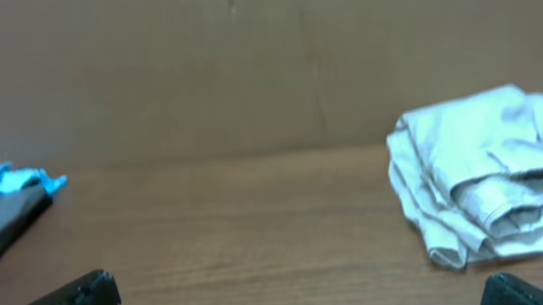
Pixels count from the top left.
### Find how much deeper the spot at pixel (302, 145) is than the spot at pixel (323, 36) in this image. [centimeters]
around 10.2 centimeters

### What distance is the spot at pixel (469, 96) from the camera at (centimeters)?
around 57.5 centimeters

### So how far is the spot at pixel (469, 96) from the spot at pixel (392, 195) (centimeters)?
around 21.1 centimeters

